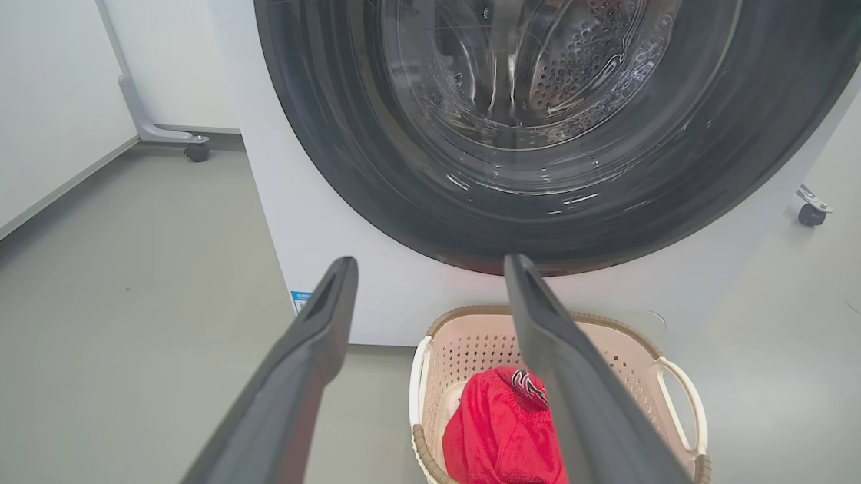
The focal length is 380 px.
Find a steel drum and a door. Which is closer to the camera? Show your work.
Steel drum: at (586, 46), depth ~ 35.2 cm
Door: at (564, 124), depth ~ 39.5 cm
Comparison: 35.2 < 39.5
Closer to the camera: steel drum
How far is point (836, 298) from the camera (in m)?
0.737
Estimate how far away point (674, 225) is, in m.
0.381
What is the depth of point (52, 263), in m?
0.696
